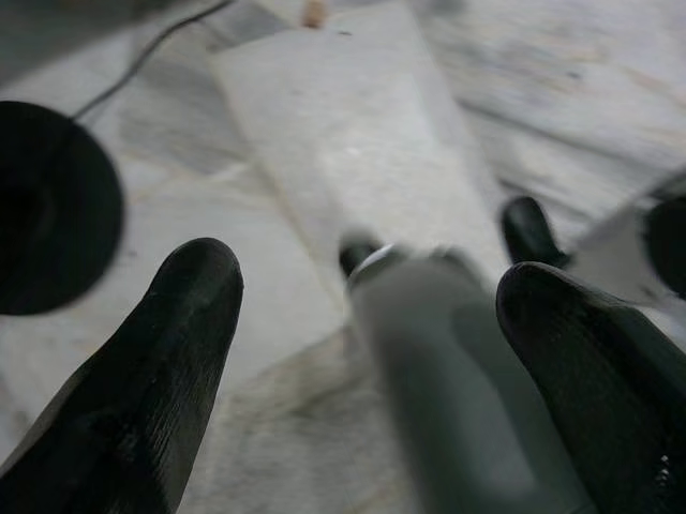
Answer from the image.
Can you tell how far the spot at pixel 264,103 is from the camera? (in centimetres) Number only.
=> 61.6
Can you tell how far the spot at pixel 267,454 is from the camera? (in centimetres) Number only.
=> 63.7
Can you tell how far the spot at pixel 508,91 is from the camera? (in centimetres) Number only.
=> 62.7
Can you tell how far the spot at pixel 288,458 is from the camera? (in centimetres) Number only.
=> 63.7
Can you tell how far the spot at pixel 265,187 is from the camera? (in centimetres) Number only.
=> 62.2
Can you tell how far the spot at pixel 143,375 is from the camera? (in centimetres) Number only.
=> 5.9
